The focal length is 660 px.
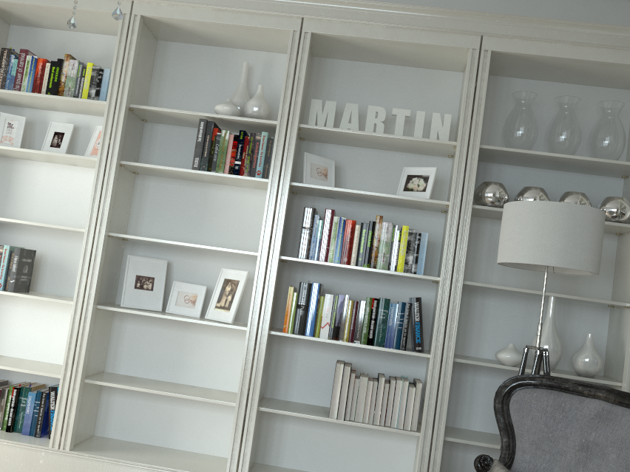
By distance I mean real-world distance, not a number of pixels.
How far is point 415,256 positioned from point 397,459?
1180 millimetres

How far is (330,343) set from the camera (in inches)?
150

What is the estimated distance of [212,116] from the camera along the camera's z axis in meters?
3.65

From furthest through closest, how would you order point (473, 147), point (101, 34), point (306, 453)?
point (101, 34)
point (306, 453)
point (473, 147)

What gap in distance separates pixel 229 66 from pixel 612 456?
2.94 meters

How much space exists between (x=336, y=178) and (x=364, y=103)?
0.48m

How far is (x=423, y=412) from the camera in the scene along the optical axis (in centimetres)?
340

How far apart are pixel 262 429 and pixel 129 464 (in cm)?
77

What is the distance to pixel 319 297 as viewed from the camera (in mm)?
3545

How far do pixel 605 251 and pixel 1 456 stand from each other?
3.52m

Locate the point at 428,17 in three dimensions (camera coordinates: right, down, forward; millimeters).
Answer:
(609, -1174, 3536)

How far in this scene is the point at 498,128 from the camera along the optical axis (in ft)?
12.6

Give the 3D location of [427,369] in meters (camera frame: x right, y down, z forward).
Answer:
(0.63, 0.75, 3.67)

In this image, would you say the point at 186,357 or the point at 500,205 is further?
the point at 186,357

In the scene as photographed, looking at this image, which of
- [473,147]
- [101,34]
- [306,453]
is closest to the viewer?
[473,147]

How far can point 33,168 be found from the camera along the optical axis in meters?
4.04

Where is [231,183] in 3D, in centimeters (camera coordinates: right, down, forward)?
(-49, -31, 384)

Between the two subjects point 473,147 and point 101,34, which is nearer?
point 473,147

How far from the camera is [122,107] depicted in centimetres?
365

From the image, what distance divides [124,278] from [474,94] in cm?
220

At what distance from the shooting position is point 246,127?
379cm

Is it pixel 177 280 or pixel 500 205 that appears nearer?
pixel 500 205

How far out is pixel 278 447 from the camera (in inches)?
149
